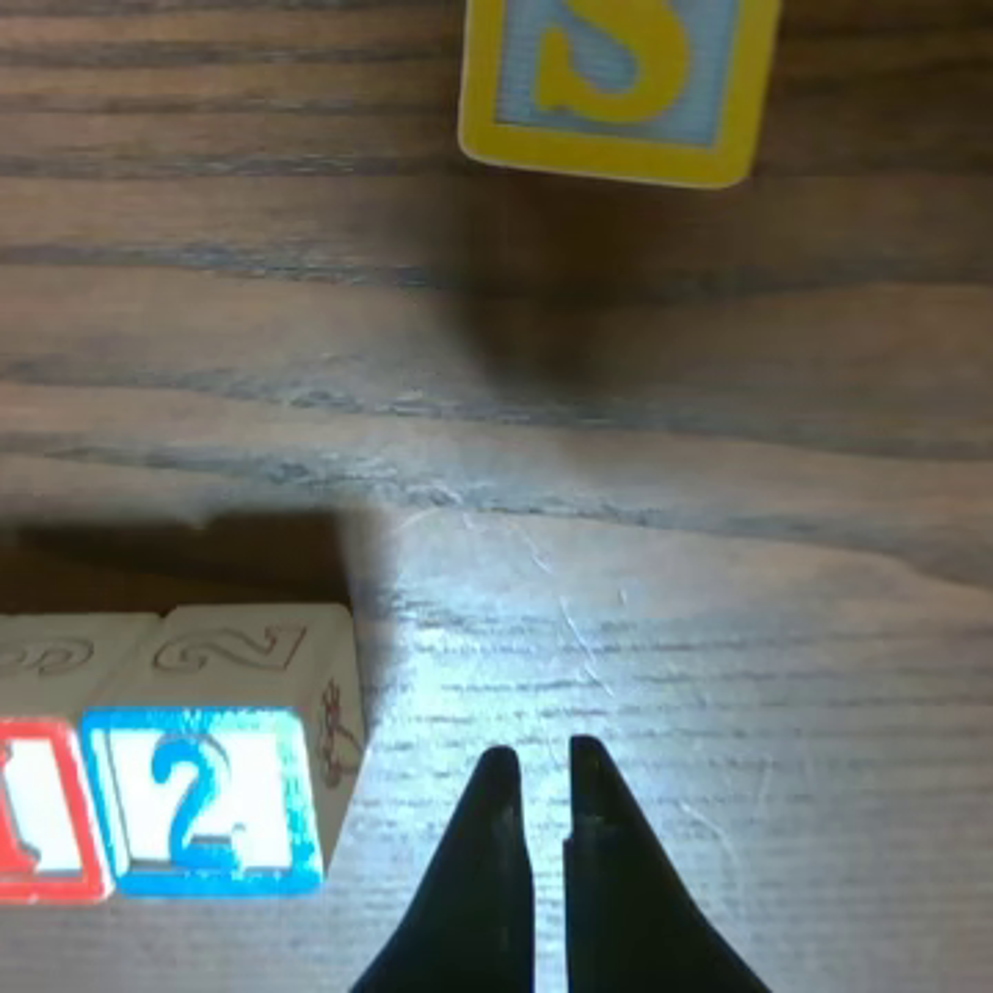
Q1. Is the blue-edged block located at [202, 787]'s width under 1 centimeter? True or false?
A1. False

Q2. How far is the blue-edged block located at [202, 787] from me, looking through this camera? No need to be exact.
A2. 5 inches.

